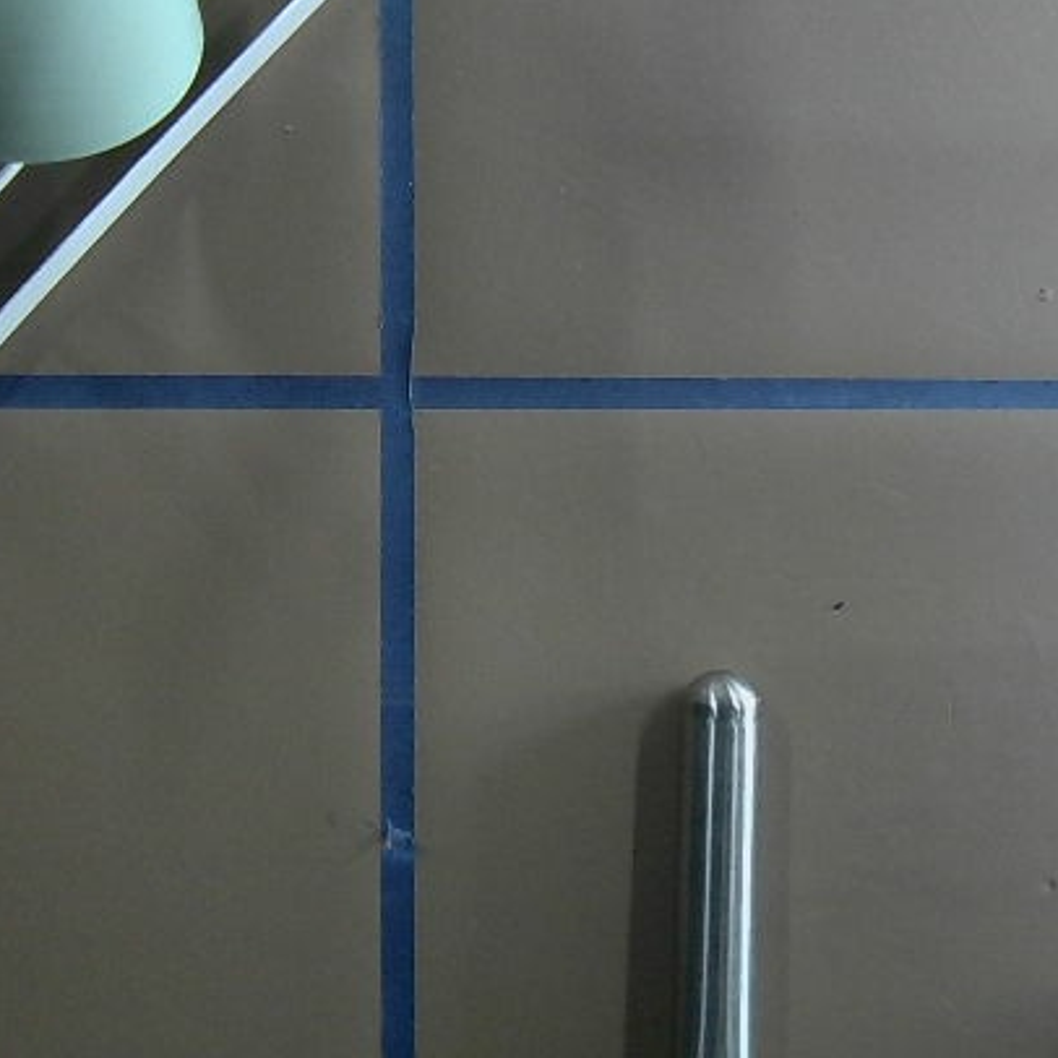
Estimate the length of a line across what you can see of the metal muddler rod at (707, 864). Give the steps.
Real span ~ 2.1 cm
Edge pixels: (683, 864), (753, 865)
Span in the image = sqrt((753 - 683)**2 + (865 - 864)**2) = 70 px
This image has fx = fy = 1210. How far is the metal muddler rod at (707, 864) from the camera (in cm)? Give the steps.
Depth = focal length * real span / span in the image = 1210 * 2.1 / 70 = 36.3 cm
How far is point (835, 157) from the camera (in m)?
0.384
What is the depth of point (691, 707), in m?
0.365
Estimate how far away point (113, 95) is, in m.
0.260
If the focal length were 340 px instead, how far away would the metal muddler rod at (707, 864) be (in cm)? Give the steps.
Depth = focal length * real span / span in the image = 340 * 2.1 / 70 = 10.2 cm
